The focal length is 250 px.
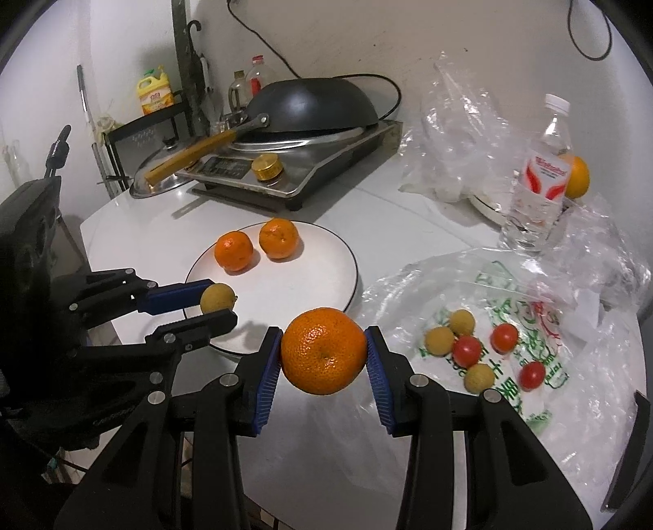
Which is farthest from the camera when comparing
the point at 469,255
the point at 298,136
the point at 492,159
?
the point at 298,136

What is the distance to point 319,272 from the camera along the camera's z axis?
0.885ft

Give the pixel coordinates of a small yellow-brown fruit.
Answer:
[217, 298]

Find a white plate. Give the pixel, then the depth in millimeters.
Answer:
[318,277], 264 millimeters

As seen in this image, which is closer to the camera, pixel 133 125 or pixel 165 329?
pixel 165 329

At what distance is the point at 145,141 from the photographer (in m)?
0.837

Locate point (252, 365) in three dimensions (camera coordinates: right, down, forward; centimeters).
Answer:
(-2.7, 3.8, 8.8)

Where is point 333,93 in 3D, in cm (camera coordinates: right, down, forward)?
(2.0, -32.9, 39.6)

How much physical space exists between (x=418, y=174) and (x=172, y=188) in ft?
1.794

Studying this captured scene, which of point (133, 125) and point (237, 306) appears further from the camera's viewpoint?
point (133, 125)

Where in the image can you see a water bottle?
[539,175]

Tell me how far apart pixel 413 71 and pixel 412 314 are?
573mm

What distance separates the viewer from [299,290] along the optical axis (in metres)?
0.255

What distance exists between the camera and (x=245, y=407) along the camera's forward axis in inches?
2.65

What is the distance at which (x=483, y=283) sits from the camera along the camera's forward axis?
0.728ft

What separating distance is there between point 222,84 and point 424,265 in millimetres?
1038

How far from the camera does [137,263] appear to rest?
31.6 centimetres

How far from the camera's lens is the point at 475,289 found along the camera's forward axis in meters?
0.223

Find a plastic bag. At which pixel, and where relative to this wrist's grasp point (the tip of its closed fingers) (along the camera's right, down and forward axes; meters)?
(510, 310), offset (0.195, 0.010, 0.076)

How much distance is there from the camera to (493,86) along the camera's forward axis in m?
0.346

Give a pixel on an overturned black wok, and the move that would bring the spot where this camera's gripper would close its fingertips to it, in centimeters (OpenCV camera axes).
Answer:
[314,106], offset (-1.6, -32.6, 26.0)

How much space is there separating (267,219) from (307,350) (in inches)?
11.78
